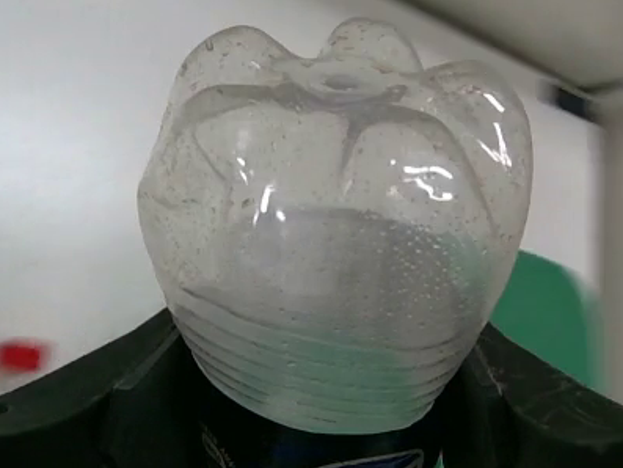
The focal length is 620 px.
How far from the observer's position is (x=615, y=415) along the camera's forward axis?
2.76 inches

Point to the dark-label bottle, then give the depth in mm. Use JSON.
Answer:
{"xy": [339, 237], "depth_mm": 85}

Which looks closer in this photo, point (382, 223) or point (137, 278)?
point (382, 223)

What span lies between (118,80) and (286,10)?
19.0 cm

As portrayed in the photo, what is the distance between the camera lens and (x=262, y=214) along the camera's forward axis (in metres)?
0.087

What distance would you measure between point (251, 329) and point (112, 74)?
46.5 cm

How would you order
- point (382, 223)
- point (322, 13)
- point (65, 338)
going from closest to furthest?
point (382, 223) < point (65, 338) < point (322, 13)

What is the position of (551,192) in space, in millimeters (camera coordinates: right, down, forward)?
(327, -57, 817)

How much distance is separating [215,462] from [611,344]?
0.835 meters

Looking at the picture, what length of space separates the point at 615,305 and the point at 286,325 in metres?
0.852

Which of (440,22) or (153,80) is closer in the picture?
(153,80)

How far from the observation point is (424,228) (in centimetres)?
8.6

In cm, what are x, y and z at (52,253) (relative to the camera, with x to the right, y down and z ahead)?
(-19.2, 1.5, 47.1)

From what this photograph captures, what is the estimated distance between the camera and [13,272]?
455 mm

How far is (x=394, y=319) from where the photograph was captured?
90 millimetres

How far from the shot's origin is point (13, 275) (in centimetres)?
45.5

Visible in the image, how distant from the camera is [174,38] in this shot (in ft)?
1.770

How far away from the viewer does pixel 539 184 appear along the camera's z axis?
31.56 inches
